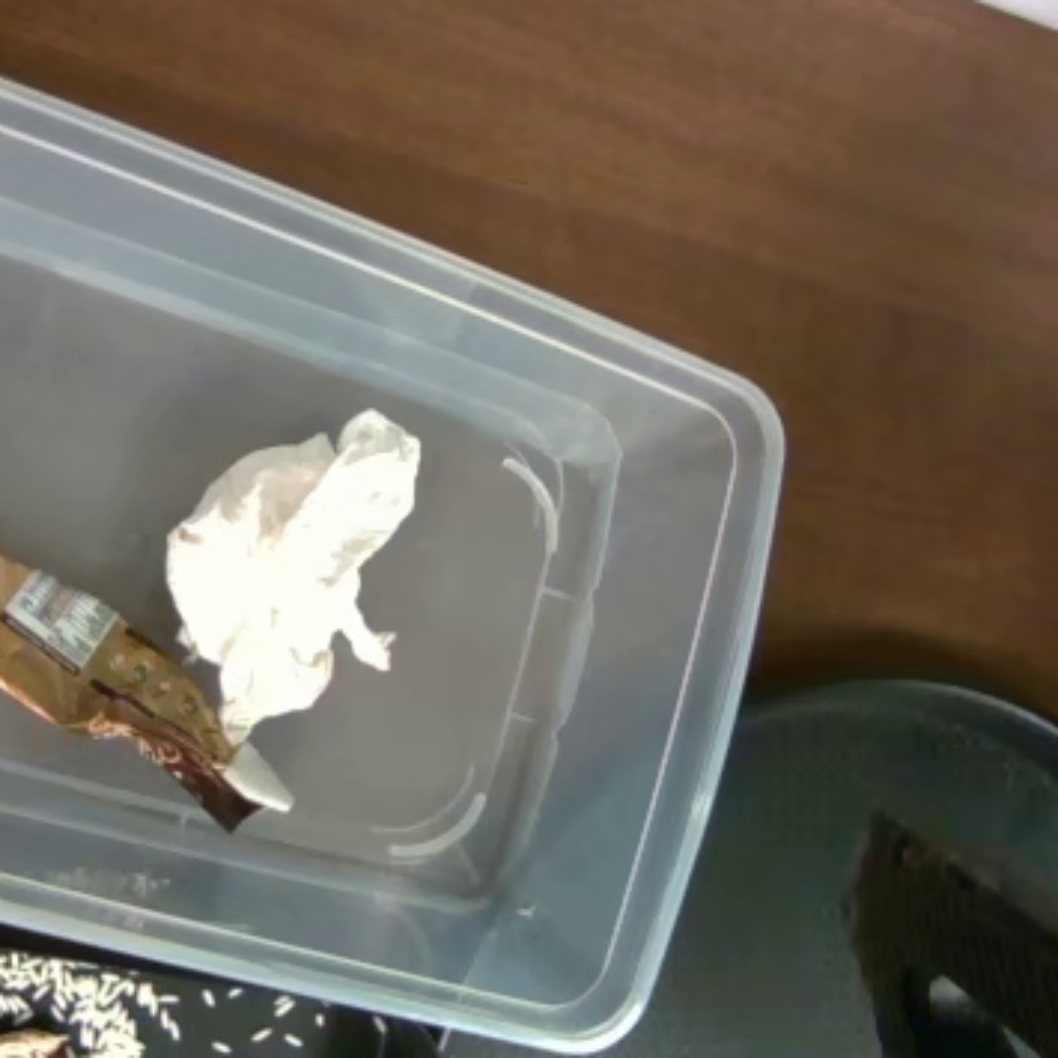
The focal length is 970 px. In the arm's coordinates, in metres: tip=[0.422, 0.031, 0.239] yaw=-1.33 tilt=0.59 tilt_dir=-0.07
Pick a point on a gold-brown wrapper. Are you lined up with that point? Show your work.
Gold-brown wrapper: at (22, 627)
Going straight down, the gripper lands at: (244, 700)
Offset right in the image ~ -0.068 m
Offset up in the image ~ 0.023 m
Image right, in the arm's axes = (cos(yaw), sin(yaw)) = (cos(-1.33), sin(-1.33)) = (0.238, -0.971)
Image up, in the arm's axes = (-sin(yaw), cos(yaw)) = (0.971, 0.238)
Move = offset right * image right + offset up * image up = -0.068 * (0.238, -0.971) + 0.023 * (0.971, 0.238) = (0.006, 0.072) m
Target = tip + move = (0.422, 0.031) + (0.006, 0.072) = (0.428, 0.103) m
Length of the move = sqrt(0.006**2 + 0.072**2) = 0.072 m
Lined up (within 0.02 m)? 0.072 >= 0.02, so no
